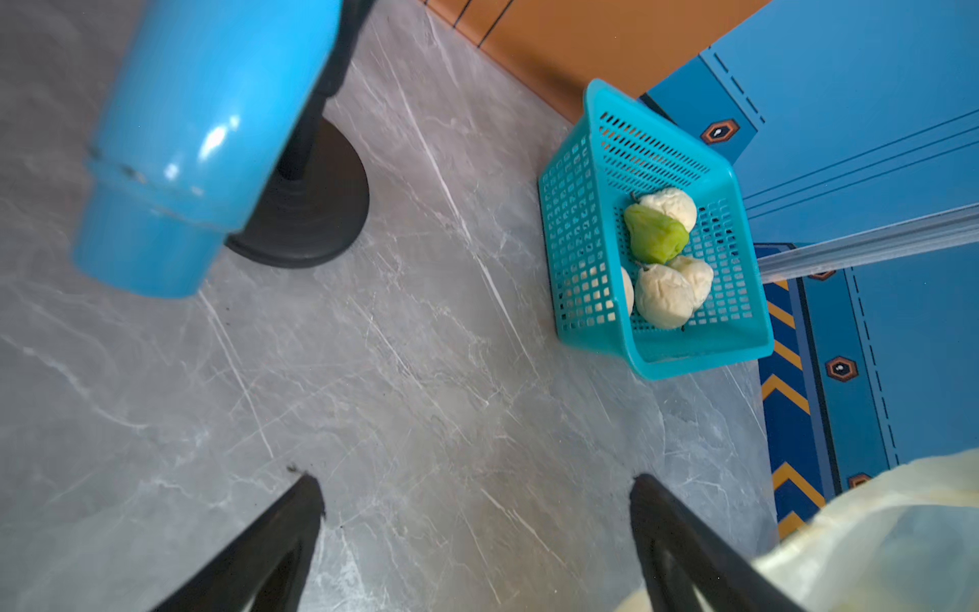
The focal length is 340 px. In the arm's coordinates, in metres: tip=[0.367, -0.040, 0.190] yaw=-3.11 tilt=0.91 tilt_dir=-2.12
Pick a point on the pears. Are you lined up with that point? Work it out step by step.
Pears: pixel (663, 298)
Where the gripper would land, going straight down: (331, 438)
Gap right in the image ~ 0.369 m
Gap up in the image ~ 0.136 m
Image right, in the arm's axes = (cos(yaw), sin(yaw)) = (cos(-3.11), sin(-3.11)) = (-1.000, -0.032)
Image up, in the arm's axes = (-sin(yaw), cos(yaw)) = (0.032, -1.000)
Move = gap right * image right + gap up * image up = 0.369 * (-1.000, -0.032) + 0.136 * (0.032, -1.000) = (-0.365, -0.148) m
Target = tip + move = (0.367, -0.040) + (-0.365, -0.148) = (0.002, -0.188) m
Length of the move = sqrt((-0.365)**2 + (-0.148)**2) = 0.394 m
Lined up (within 0.02 m)? 0.394 >= 0.02, so no
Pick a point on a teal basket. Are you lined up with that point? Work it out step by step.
Teal basket: pixel (689, 365)
Where the gripper would land, going straight down: (331, 438)
Gap right in the image ~ 0.299 m
Gap up in the image ~ 0.051 m
Image right, in the arm's axes = (cos(yaw), sin(yaw)) = (cos(-3.11), sin(-3.11)) = (-1.000, -0.032)
Image up, in the arm's axes = (-sin(yaw), cos(yaw)) = (0.032, -1.000)
Move = gap right * image right + gap up * image up = 0.299 * (-1.000, -0.032) + 0.051 * (0.032, -1.000) = (-0.297, -0.061) m
Target = tip + move = (0.367, -0.040) + (-0.297, -0.061) = (0.070, -0.101) m
Length of the move = sqrt((-0.297)**2 + (-0.061)**2) = 0.303 m
Lined up (within 0.02 m)? 0.303 >= 0.02, so no
